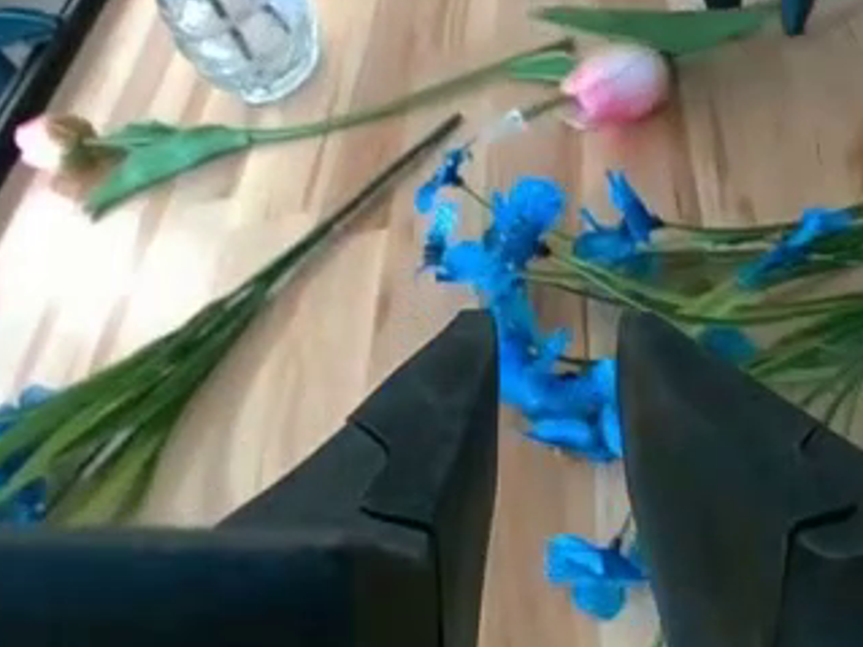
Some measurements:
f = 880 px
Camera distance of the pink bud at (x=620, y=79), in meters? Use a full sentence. From the viewpoint of this photo, the pink bud at (x=620, y=79) is 0.348 meters away.
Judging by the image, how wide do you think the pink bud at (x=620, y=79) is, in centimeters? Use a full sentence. For the pink bud at (x=620, y=79), the width is 3.9 centimeters.
